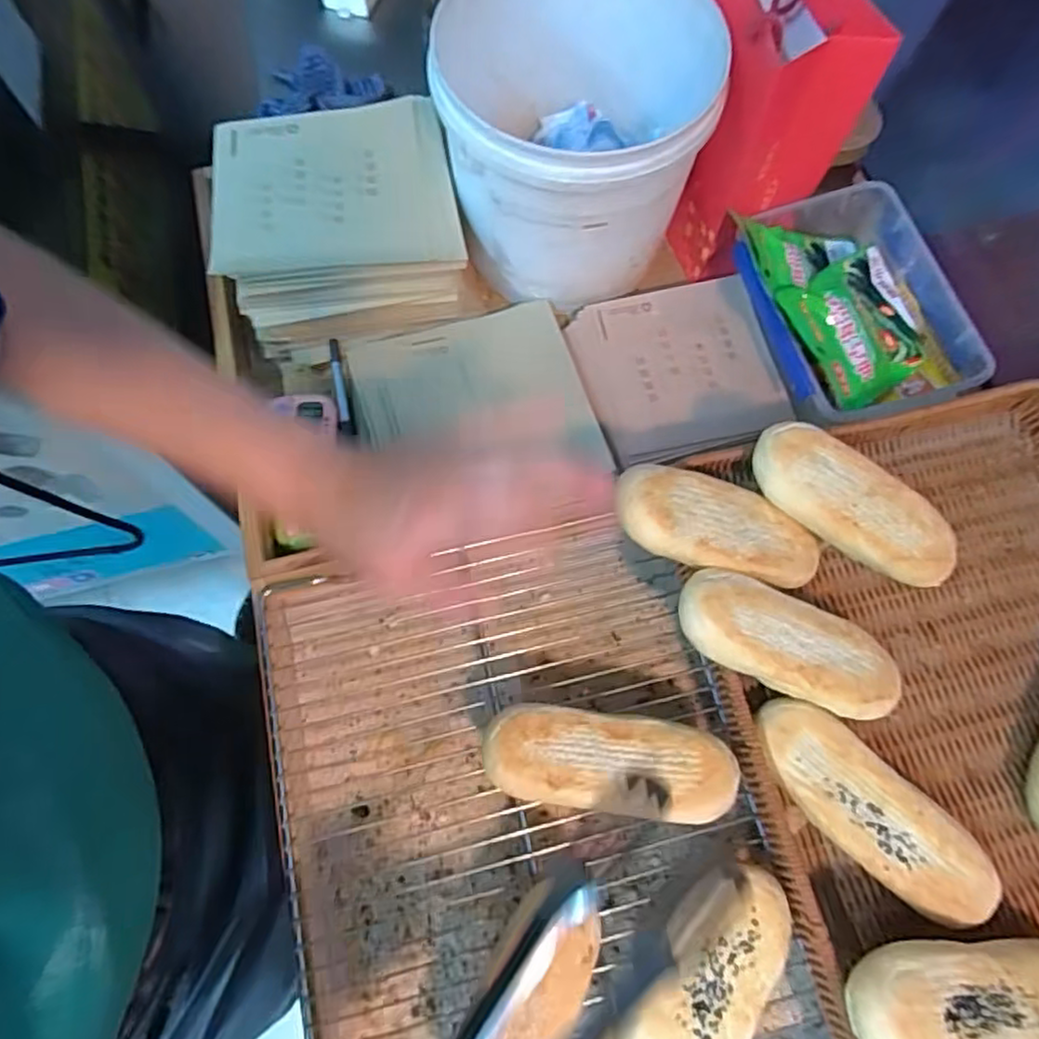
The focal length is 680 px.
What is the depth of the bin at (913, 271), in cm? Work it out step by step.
Endpoints: (815, 195), (905, 410)
Real size: about 19.9 cm
Apparent size = sqrt((905 - 815)^2 + (410 - 195)^2) = 233 px
Distance from the camera = focal length * real size / apparent size = 680 * 19.9 / 233 = 58.1 cm
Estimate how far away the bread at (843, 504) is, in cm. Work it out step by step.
Endpoints: (757, 441), (953, 571)
Real size: about 15.9 cm
Apparent size = sqrt((953 - 757)^2 + (571 - 441)^2) = 235 px
Distance from the camera = focal length * real size / apparent size = 680 * 15.9 / 235 = 46.0 cm
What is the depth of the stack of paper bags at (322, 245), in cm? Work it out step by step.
Endpoints: (322, 111), (322, 361)
Real size: about 21.7 cm
Apparent size = 361 - 111 = 250 px
Distance from the camera = focal length * real size / apparent size = 680 * 21.7 / 250 = 59.0 cm
